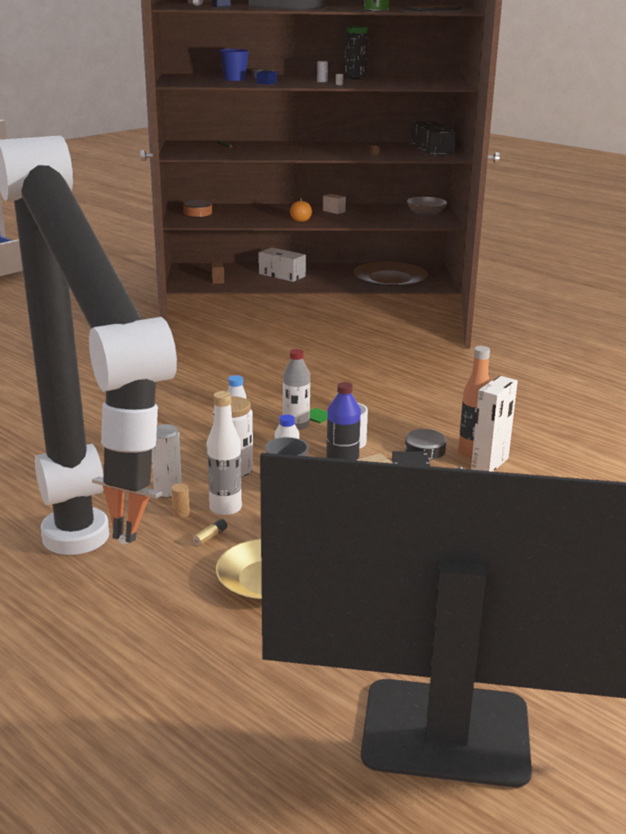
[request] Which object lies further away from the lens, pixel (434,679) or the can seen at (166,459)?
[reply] Probably the can seen at (166,459).
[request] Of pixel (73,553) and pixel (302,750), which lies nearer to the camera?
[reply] It looks like pixel (302,750) is nearer.
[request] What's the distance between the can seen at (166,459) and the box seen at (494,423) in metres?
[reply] Around 0.63 meters, point to point.
